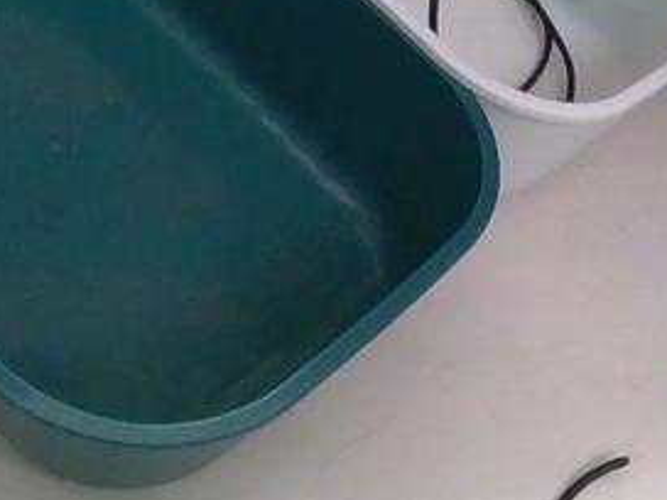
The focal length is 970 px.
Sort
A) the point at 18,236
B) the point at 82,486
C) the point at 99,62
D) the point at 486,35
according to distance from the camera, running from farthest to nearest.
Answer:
1. the point at 486,35
2. the point at 99,62
3. the point at 18,236
4. the point at 82,486

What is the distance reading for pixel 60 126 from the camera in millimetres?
315

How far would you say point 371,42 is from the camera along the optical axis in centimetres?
30.0

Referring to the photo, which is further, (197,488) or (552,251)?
(552,251)

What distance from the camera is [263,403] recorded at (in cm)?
21.6

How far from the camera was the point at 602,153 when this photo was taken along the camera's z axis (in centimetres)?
39.0

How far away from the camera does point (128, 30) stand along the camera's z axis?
1.129 ft

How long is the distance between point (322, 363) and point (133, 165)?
122mm

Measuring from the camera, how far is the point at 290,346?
296 millimetres

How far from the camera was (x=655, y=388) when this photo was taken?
1.095 ft

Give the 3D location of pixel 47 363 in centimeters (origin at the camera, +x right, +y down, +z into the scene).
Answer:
(-7.9, 3.1, 27.2)

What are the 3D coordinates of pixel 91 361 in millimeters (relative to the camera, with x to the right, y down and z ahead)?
(-68, 31, 276)

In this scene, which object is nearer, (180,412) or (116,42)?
(180,412)

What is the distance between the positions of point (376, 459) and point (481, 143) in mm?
98

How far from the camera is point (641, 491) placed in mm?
310

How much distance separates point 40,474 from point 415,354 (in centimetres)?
11.9

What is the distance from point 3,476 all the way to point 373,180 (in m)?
0.145

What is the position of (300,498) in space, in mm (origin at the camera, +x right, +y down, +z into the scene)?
(-9, 70, 276)

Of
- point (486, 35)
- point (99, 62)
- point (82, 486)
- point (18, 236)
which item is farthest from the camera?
point (486, 35)

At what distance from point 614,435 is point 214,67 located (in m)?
0.187

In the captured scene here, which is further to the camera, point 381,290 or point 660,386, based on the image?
point 660,386

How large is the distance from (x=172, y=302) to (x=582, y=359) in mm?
141

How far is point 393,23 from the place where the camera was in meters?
0.293
